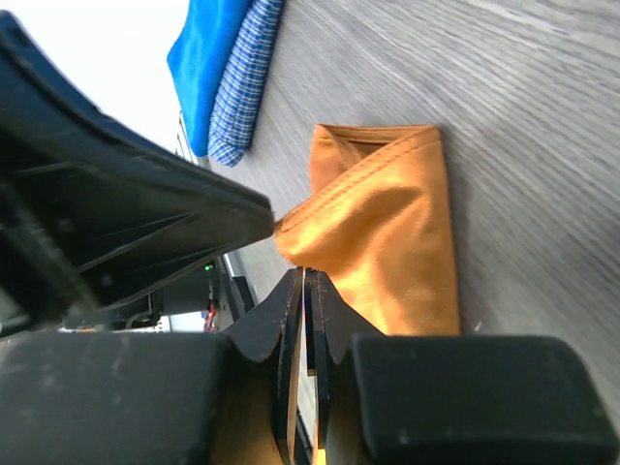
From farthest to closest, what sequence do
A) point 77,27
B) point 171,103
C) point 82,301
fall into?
point 171,103, point 77,27, point 82,301

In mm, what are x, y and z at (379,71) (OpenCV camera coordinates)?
(32, -76, 179)

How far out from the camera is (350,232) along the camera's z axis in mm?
151

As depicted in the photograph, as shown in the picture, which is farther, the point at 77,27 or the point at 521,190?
the point at 77,27

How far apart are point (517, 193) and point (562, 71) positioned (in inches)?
1.45

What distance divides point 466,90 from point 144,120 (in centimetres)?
57.4

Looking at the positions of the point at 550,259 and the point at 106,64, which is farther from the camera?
the point at 106,64

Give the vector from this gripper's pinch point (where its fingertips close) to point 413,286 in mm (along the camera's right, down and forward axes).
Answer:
(41, 2, -9)

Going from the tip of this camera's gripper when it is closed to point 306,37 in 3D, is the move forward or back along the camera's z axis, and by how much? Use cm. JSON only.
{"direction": "forward", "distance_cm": 8.9}

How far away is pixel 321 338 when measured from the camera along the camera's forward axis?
0.083 meters

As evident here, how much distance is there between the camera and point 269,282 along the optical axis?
12.23 inches

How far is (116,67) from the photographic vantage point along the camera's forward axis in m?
0.522

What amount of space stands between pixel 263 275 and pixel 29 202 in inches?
8.41

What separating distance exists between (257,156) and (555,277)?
0.254 meters

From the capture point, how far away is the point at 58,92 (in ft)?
0.424

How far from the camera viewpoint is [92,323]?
1.109 feet

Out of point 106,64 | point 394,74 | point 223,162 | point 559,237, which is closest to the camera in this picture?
point 559,237

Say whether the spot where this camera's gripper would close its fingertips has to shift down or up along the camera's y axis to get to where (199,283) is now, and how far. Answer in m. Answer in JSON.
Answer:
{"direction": "down", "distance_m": 0.037}

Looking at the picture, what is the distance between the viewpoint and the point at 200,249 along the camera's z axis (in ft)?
0.532

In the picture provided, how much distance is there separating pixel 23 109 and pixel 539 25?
15.5cm

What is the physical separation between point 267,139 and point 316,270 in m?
0.187

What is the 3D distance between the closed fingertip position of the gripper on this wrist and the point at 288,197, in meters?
0.131

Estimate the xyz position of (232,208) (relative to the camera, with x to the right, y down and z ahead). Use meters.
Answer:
(-0.032, -0.009, 0.155)

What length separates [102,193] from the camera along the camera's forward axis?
0.431 feet

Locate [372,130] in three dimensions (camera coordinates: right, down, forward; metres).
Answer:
(0.027, -0.045, 0.166)

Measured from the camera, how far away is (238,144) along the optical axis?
32.1cm

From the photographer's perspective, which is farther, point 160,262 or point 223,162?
point 223,162
